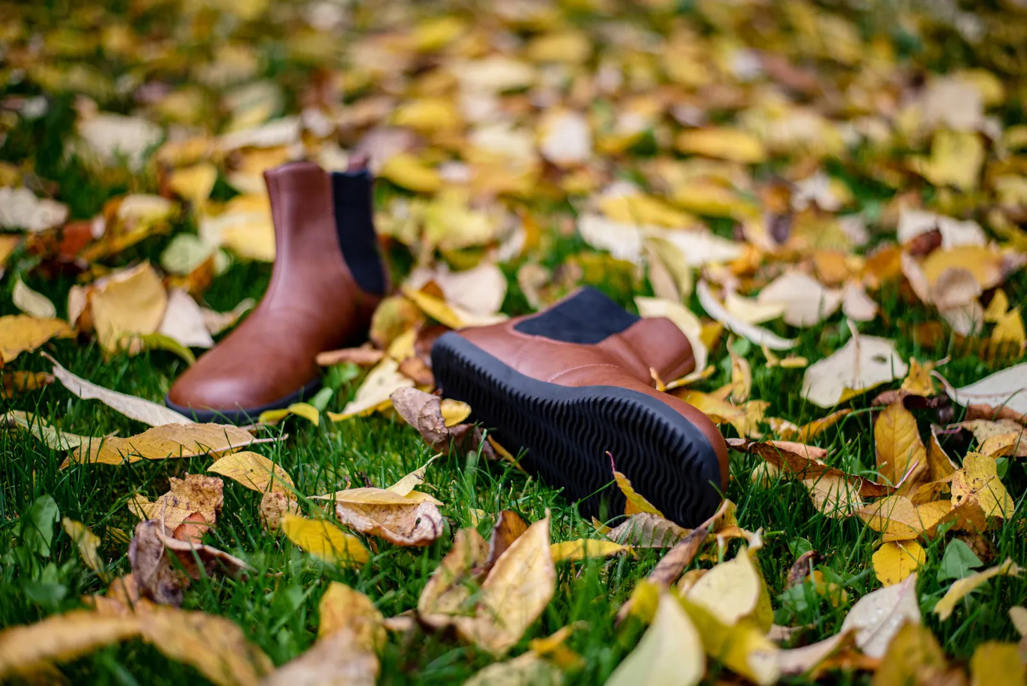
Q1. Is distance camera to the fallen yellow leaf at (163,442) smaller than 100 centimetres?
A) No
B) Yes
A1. B

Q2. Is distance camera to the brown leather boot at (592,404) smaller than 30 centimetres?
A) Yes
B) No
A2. B

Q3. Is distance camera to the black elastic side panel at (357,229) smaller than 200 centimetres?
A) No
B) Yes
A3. B

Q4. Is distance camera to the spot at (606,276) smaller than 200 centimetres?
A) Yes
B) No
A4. A

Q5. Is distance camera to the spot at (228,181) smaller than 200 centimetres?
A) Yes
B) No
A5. A

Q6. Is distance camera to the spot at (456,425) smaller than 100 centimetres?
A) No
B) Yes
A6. B

